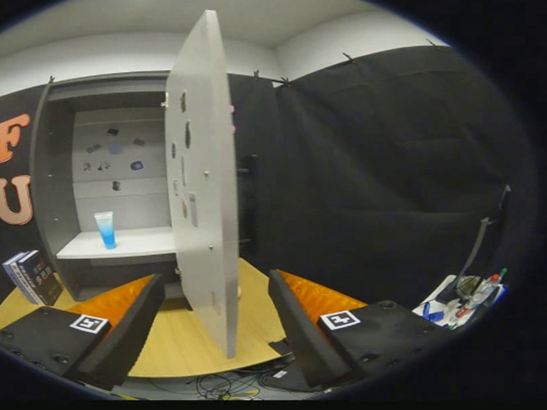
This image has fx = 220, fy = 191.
[request] Could you estimate how far the point at (157,340) is from the camera? Round it.
[reply] The point at (157,340) sits about 45 centimeters away.
[request] The point at (130,306) to the cabinet at (61,172), how far? Round it. (Use skip if it's out of view.)
[reply] Best guess: 77 centimeters.
